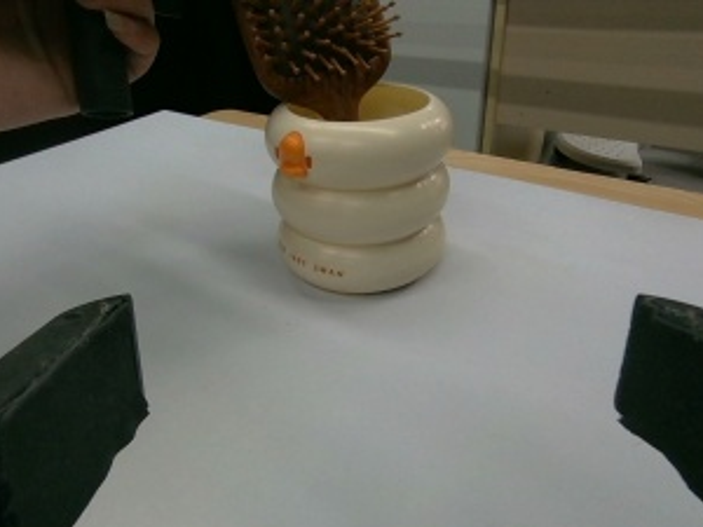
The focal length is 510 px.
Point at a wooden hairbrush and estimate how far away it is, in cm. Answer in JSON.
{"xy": [317, 40], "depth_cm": 26.4}
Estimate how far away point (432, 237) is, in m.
0.295
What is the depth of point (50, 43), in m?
0.241
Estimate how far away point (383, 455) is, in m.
0.205
